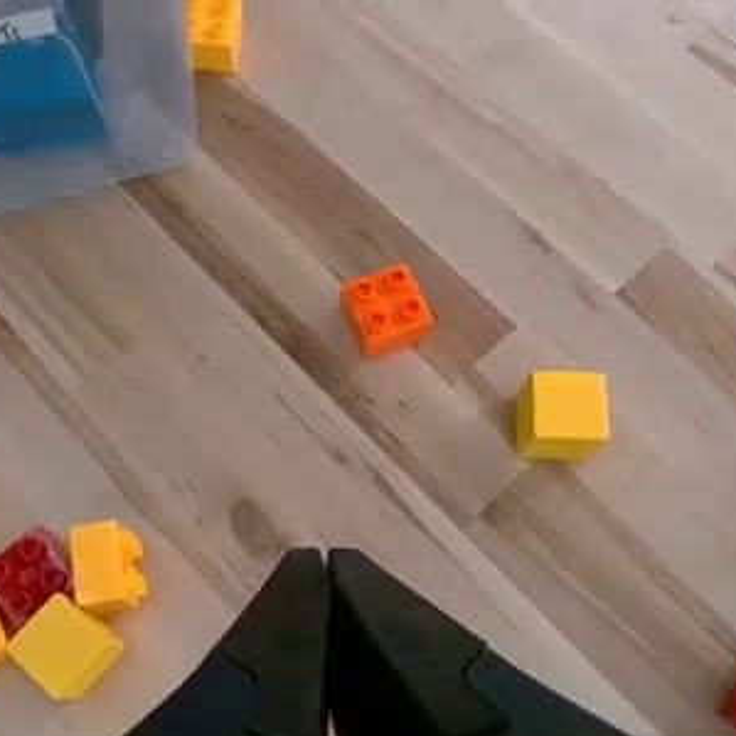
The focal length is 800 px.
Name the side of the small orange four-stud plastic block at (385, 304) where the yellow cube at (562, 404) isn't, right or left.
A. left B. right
A
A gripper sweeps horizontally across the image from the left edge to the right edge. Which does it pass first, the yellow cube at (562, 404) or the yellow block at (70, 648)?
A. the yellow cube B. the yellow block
B
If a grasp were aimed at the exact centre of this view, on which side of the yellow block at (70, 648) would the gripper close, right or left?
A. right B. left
A
